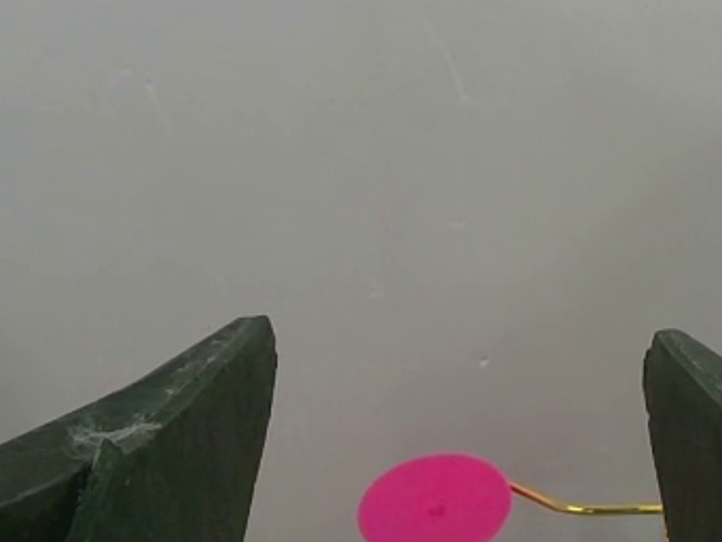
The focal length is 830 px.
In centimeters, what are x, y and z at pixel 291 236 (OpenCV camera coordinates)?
(-4.3, -2.3, 54.2)

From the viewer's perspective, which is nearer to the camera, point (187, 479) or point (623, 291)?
point (187, 479)

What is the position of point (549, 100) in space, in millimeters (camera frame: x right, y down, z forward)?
(112, -102, 483)

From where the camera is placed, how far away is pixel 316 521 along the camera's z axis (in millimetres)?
634

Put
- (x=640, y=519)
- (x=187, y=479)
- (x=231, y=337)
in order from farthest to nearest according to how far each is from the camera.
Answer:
(x=640, y=519) → (x=231, y=337) → (x=187, y=479)

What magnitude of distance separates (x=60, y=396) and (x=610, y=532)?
41.0cm

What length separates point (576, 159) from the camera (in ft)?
1.620

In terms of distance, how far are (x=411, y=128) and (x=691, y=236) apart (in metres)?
0.188

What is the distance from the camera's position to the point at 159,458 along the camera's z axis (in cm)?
9.8

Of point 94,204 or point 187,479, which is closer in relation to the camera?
point 187,479

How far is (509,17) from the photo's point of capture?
0.468 metres

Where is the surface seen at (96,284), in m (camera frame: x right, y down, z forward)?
(-0.173, 0.009, 0.577)

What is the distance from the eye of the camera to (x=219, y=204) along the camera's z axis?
54.1 centimetres

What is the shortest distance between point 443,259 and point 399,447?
150 mm

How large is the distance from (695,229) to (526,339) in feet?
0.433

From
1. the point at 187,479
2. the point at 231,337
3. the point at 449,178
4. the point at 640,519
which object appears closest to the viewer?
the point at 187,479

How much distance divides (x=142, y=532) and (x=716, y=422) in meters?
0.070

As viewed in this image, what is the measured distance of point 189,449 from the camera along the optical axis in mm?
109

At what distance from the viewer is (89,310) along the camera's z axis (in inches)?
23.08

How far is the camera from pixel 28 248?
0.574 meters

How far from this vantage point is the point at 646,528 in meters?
0.596

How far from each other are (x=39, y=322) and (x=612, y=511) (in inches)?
16.38

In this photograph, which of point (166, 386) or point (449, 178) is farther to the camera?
point (449, 178)
